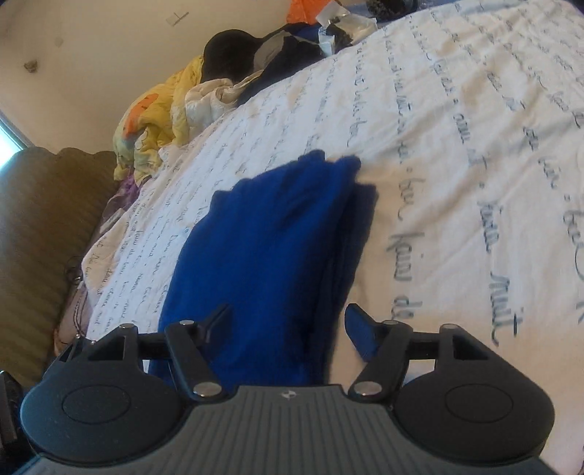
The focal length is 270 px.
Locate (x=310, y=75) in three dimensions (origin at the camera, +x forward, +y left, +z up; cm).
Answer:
(53.8, -4.6, 38.2)

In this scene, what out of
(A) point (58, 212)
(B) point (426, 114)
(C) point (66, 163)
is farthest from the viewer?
(C) point (66, 163)

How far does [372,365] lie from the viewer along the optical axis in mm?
67

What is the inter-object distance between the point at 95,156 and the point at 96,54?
0.938 metres

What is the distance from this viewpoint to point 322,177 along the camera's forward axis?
24.1 centimetres

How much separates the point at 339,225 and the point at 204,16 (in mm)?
2285

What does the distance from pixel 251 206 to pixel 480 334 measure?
0.238 m

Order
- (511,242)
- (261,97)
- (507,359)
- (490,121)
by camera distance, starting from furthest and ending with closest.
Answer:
(261,97)
(490,121)
(511,242)
(507,359)

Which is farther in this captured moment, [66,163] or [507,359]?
[66,163]

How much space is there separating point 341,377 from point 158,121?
41.32 inches

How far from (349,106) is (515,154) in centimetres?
25.0

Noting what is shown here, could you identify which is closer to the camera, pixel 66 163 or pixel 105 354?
pixel 105 354

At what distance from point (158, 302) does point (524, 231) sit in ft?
1.406

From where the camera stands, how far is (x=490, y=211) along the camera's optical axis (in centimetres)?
15.5

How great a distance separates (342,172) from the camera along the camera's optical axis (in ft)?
0.725

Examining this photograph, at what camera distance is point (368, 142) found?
278 mm

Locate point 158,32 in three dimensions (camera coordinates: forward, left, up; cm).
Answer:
(147.7, 102.7, 165.5)

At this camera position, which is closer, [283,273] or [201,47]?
[283,273]

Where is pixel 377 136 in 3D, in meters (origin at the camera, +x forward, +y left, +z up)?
(0.274, -0.097, 0.118)

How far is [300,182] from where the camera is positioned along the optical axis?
0.255 m

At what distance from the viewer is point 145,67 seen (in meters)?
1.637

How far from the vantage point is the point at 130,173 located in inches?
40.34

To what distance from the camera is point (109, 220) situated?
104.6 centimetres
